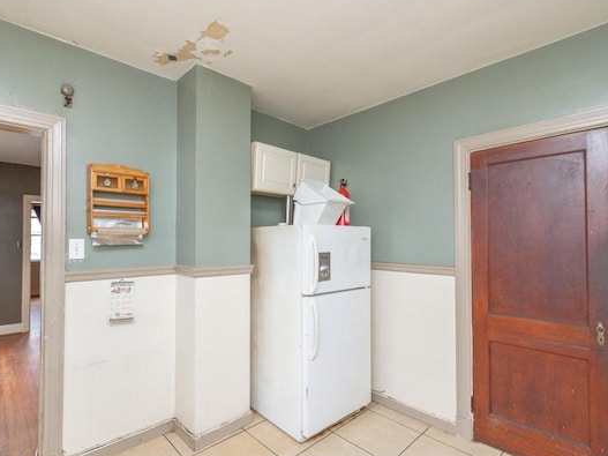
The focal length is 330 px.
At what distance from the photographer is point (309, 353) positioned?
2246 millimetres

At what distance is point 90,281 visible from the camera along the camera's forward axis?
2.01 meters

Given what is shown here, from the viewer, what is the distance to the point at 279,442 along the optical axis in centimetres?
224

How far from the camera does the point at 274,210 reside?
317 centimetres

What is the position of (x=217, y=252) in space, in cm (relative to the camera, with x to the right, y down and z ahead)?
(-61, 17, 229)

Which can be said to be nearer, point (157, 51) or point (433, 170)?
point (157, 51)

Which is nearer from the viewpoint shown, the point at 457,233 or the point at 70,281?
the point at 70,281

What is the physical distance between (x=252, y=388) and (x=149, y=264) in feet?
4.32

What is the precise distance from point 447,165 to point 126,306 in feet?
8.01

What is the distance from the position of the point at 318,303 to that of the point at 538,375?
4.65ft

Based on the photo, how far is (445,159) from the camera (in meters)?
2.47

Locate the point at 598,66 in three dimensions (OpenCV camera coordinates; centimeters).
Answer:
(162, -89, 188)

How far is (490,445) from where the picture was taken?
2.21 metres

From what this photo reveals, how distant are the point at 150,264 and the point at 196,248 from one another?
1.26ft

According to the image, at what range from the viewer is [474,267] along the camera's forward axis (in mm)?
2316

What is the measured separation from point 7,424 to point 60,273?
1497 mm

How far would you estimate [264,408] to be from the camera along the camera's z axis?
8.32 ft

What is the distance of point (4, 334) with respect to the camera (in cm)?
464

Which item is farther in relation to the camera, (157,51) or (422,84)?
(422,84)

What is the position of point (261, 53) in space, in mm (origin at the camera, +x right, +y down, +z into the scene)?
(-278, -1120, 2129)

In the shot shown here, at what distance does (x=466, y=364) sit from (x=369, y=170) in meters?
1.68
